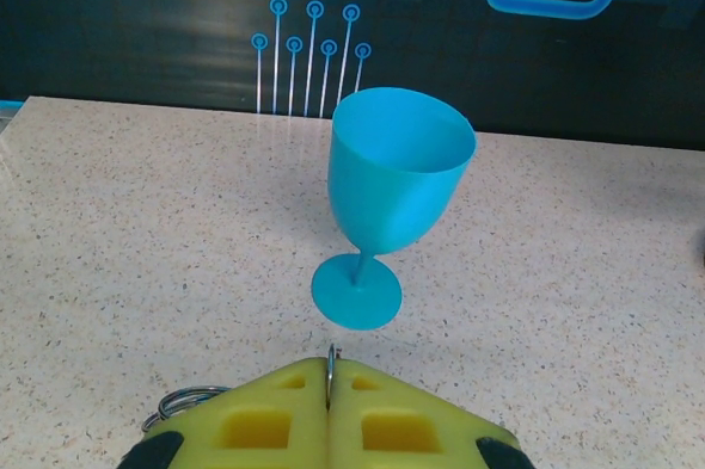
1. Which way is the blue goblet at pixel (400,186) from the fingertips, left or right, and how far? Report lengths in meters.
0.037 m to the right.
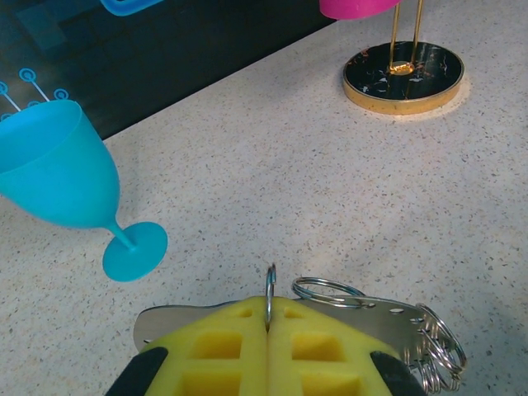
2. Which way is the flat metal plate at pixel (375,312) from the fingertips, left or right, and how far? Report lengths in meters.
0.034 m to the right.
